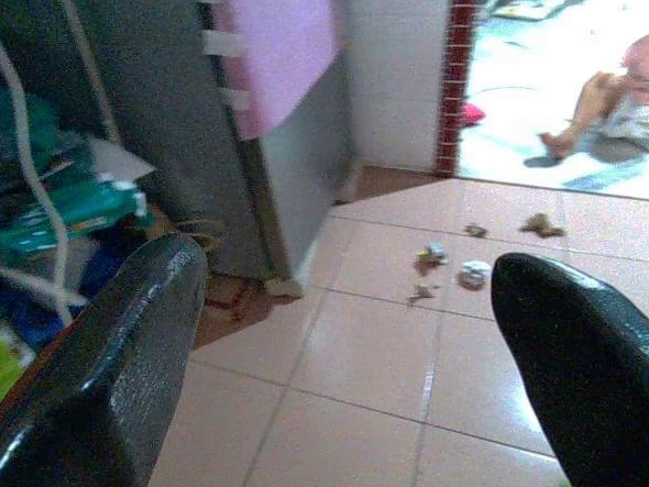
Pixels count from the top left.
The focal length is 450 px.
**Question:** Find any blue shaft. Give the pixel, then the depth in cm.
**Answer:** I can't see the blue shaft here.

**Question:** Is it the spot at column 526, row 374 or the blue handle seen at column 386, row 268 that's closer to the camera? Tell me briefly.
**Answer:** I can't answer that: there isn't a blue handle in the photo.

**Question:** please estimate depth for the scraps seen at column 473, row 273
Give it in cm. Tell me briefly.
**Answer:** Estimated at 106.6 cm.

